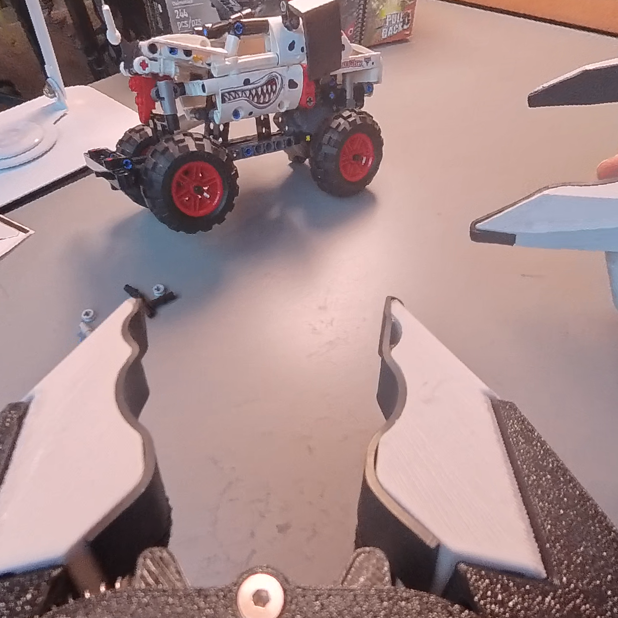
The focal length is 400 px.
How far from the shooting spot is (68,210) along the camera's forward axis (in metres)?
0.31

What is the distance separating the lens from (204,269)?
0.27 m

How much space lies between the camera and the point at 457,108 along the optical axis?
399 mm

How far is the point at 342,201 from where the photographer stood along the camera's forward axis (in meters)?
0.31

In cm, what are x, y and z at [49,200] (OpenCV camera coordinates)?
(-21.3, -8.7, 32.0)

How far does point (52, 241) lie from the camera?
28.8 centimetres

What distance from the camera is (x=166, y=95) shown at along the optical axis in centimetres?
22.7

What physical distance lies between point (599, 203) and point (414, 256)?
0.14 m

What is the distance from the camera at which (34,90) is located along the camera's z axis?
2.09m

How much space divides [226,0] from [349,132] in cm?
25.3

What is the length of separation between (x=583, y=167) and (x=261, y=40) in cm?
25.1

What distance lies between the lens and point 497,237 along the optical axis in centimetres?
15.8

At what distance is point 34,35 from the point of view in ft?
5.05

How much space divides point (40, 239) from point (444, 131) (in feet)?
1.11

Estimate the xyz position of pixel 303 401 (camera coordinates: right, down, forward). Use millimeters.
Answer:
(-4, 48, 204)

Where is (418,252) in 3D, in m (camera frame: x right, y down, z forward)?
(0.069, -0.035, 0.276)
